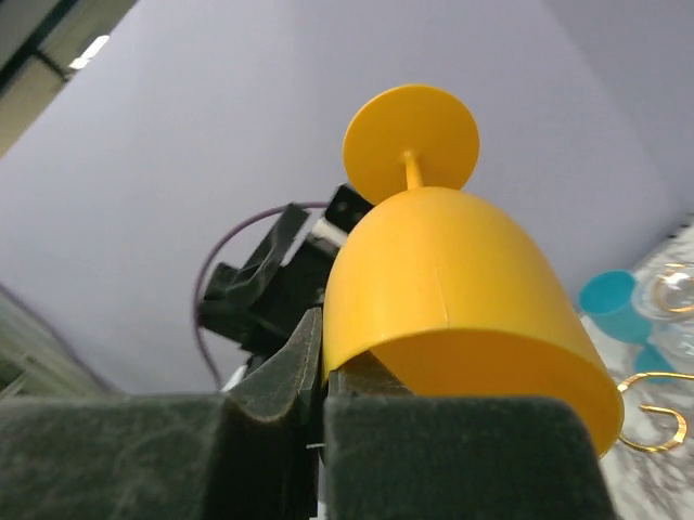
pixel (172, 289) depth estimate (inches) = 30.6
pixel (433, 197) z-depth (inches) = 5.2
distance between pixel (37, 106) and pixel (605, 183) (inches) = 94.2
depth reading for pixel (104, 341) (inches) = 31.3
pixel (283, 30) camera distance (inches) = 26.4
